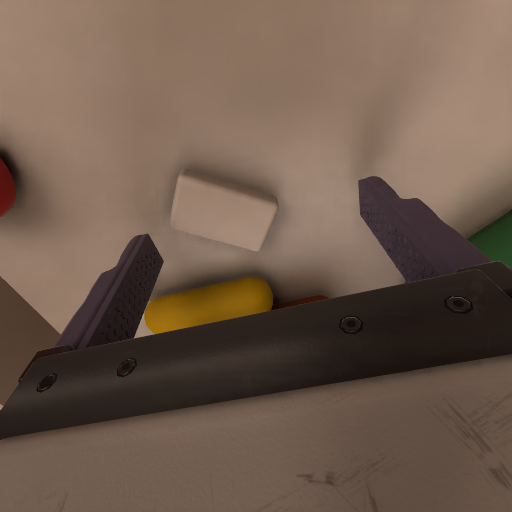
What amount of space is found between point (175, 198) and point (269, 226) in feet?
0.172

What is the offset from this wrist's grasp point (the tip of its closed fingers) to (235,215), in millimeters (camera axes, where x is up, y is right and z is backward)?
(5, -10, -3)

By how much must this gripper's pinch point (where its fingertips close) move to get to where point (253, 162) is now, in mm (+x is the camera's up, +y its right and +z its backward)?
(33, 0, -1)

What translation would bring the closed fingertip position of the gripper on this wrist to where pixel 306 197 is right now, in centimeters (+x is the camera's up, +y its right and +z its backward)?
(1.7, 3.1, -1.3)

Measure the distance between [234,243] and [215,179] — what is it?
3.7 centimetres

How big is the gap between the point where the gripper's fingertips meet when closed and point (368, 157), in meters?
0.071

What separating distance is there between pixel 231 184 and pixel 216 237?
3.1cm

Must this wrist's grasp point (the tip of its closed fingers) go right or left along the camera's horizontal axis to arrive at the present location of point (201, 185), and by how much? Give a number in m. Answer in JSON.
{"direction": "left", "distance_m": 0.026}

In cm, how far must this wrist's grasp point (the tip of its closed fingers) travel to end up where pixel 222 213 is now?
1.8

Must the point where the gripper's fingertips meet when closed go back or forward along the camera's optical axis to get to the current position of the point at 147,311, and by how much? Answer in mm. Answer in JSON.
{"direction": "forward", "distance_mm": 38}

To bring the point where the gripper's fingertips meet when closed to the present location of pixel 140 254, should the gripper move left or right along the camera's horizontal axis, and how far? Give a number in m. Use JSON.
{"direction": "left", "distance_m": 0.055}

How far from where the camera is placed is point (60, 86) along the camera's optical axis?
13.0 centimetres

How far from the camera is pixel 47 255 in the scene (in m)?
0.183

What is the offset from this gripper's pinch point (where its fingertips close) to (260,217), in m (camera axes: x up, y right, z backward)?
(0.004, 0.004, -0.004)

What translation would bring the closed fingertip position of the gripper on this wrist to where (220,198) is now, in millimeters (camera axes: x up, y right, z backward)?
(13, -17, 3)

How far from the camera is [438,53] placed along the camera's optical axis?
12.6cm

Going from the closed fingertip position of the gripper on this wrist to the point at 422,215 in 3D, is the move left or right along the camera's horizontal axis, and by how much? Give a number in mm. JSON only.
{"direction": "right", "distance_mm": 61}

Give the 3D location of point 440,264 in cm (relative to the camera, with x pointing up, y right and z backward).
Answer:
(-0.2, 5.3, -8.3)

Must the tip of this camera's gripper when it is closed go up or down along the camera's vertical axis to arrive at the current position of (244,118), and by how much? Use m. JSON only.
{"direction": "up", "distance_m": 0.050}

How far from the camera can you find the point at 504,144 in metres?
0.150
